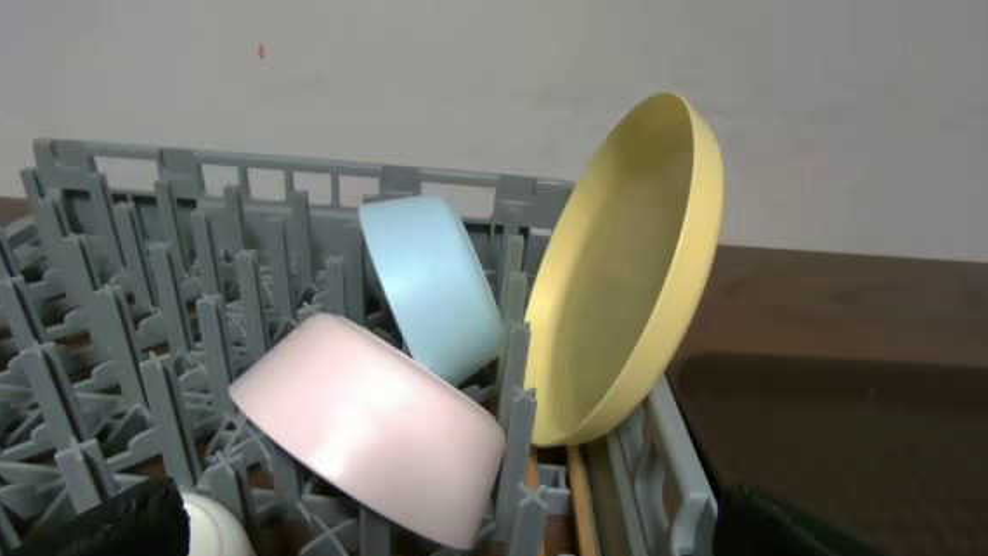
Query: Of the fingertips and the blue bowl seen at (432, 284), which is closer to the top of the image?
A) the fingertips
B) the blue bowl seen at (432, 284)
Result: B
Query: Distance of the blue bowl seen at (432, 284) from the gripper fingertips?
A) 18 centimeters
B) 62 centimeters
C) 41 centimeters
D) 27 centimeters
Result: A
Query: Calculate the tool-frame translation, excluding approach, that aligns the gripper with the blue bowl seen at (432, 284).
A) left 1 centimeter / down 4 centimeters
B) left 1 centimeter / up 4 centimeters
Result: A
